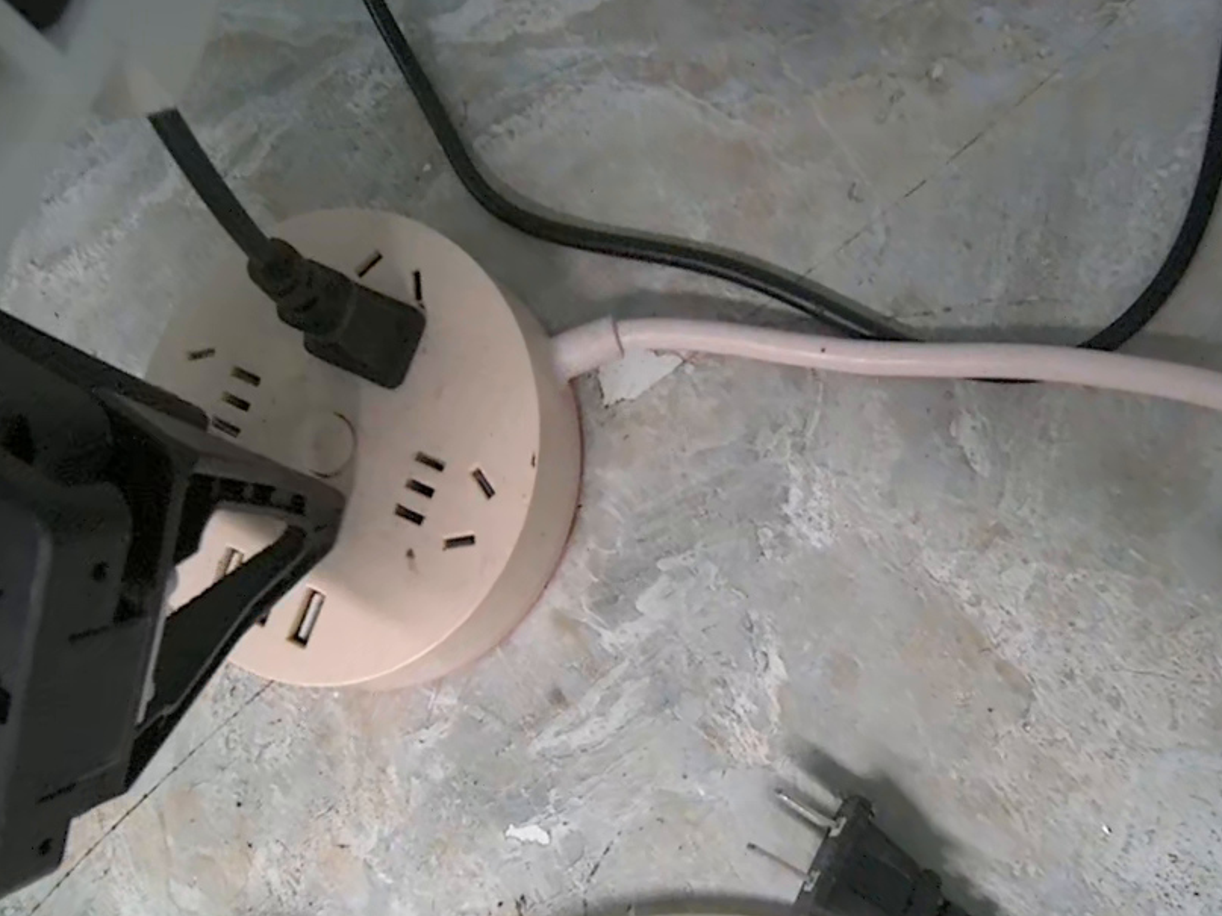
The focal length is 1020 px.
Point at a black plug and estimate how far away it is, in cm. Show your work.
Pixel: (358, 327)
Opposite edges: (249, 274), (414, 357)
Apparent size = √((414 − 249)² + (357 − 274)²) = 185 px
Actual size ≈ 4.0 cm
Distance = focal length × actual size / apparent size = 1020 × 4.0 / 185 = 22.1 cm
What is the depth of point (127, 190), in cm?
29.6
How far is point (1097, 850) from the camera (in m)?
0.231
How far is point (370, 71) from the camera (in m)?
0.283
